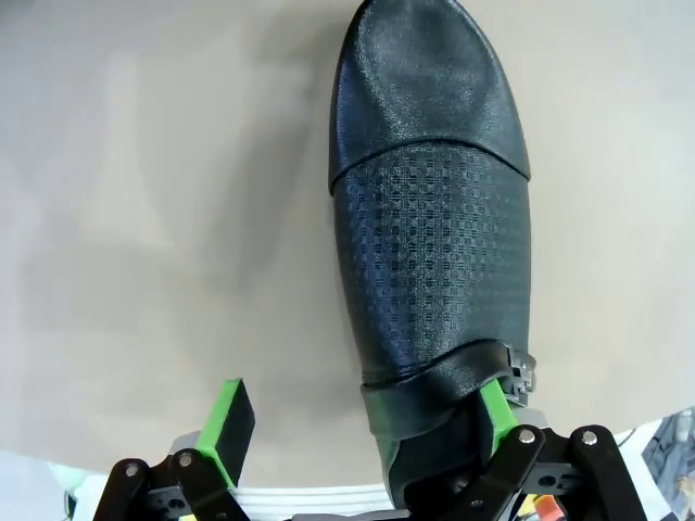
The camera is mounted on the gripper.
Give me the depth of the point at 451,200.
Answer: 12.5 centimetres
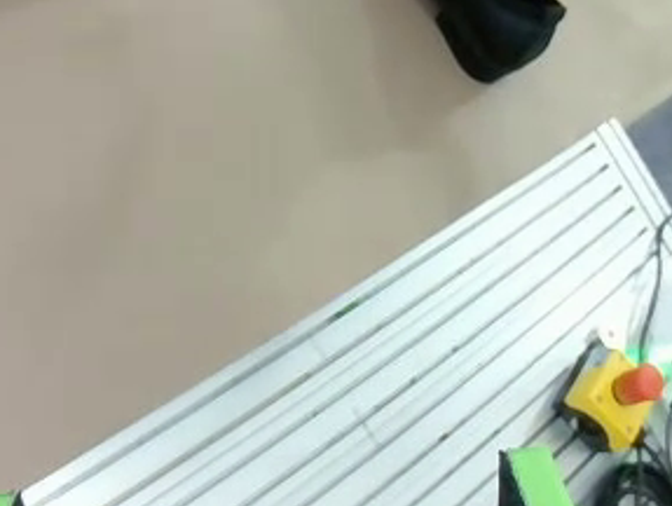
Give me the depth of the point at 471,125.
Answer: 72.9 centimetres
